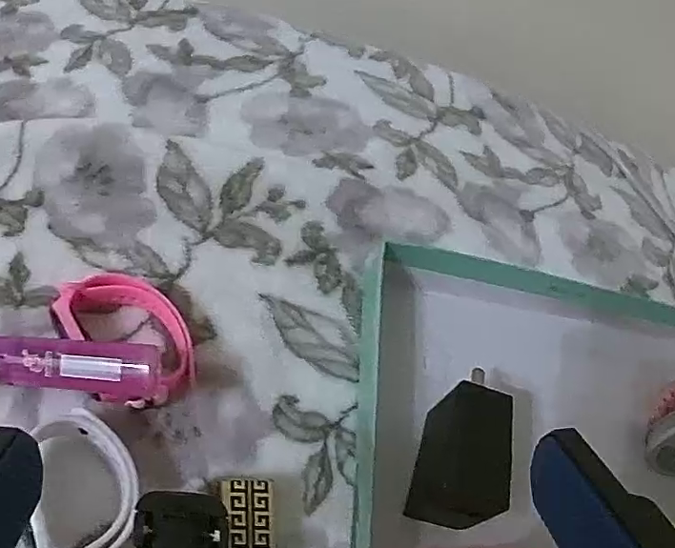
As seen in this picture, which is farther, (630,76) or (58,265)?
(630,76)

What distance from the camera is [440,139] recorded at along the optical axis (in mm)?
373

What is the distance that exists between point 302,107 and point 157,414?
209 mm

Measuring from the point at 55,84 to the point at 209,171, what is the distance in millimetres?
117

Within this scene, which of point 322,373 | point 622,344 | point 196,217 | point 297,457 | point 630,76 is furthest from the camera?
point 630,76

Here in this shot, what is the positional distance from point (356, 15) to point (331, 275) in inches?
8.76

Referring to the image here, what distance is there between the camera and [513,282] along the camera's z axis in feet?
0.975

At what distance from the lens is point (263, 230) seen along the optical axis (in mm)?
294

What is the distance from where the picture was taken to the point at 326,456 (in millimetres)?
241

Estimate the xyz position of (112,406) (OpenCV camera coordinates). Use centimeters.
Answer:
(-9.1, 5.5, 22.5)

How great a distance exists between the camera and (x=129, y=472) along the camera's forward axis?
7.81 inches

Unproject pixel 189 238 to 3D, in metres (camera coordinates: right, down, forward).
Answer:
(-0.072, -0.017, 0.278)

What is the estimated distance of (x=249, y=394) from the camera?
0.807ft

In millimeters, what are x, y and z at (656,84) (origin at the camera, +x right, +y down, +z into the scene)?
(266, -153, 415)

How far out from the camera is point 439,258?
0.928 ft

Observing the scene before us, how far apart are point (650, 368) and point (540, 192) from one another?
13.7 cm

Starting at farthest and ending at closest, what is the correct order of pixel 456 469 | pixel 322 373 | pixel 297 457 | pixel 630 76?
pixel 630 76 > pixel 322 373 > pixel 297 457 > pixel 456 469

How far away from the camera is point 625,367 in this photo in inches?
12.37

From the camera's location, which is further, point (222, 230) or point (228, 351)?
point (222, 230)

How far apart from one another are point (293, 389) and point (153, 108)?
18.2cm

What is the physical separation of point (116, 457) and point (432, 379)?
0.147m

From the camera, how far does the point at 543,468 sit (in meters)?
0.110
